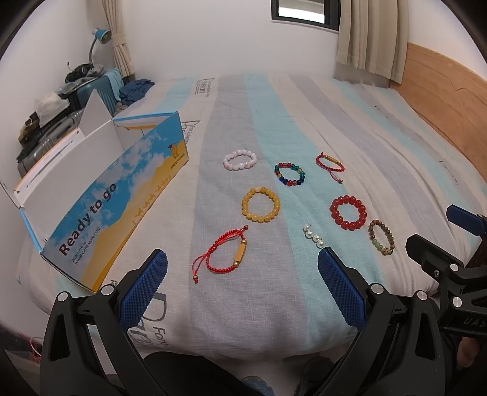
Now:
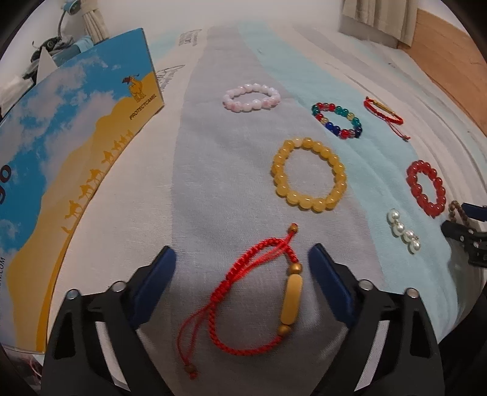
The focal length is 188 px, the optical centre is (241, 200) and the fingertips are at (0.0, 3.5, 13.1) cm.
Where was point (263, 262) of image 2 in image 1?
[231, 238]
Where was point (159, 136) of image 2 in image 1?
[187, 180]
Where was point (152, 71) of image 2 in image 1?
[182, 140]
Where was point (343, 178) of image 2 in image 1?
[277, 208]
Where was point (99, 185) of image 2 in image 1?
[153, 202]
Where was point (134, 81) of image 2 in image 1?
[173, 146]
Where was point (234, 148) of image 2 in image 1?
[224, 191]
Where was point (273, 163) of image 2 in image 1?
[242, 199]
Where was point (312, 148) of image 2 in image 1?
[265, 192]
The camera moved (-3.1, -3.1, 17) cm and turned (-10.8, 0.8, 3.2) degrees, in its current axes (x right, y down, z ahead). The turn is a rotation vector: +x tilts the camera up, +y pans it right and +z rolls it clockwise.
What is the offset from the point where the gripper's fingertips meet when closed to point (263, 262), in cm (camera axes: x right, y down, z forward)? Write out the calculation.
In image 1: (231, 238)
Lens distortion: small
With the camera's turn undone = (231, 238) rotated by (10.8, -0.8, -3.2) degrees = (230, 203)
Disparity in y = 203 - 262 = -59 px
Pixels from centre = 203 - 200 = 3 px
Depth = (focal length · move down - pixels from centre · move ahead) / disparity = (188 · (-3.1) - 3 · 17) / (-59) = (-582.8 - 51) / (-59) = -633.8 / (-59) = 10.7 cm
Right of the camera ≈ 1.3 cm
Down from the camera ≈ 3.7 cm
From the fingertips = (right, down, depth) - fingertips = (1.3, 3.7, 10.7) - (0.0, 3.5, 13.1) = (1.3, 0.2, -2.4) cm
Would the fingertips close on that exact spot? yes
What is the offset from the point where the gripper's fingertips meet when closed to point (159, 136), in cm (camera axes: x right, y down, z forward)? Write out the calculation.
In image 1: (187, 180)
Lens distortion: too large to triangulate
Depth by eye ≈ 17.5 cm
Right of the camera ≈ -8.6 cm
Down from the camera ≈ -6.7 cm
From the fingertips = (right, down, depth) - fingertips = (-8.6, -6.7, 17.5) - (0.0, 3.5, 13.1) = (-8.6, -10.2, 4.4) cm
Would the fingertips close on that exact spot? no
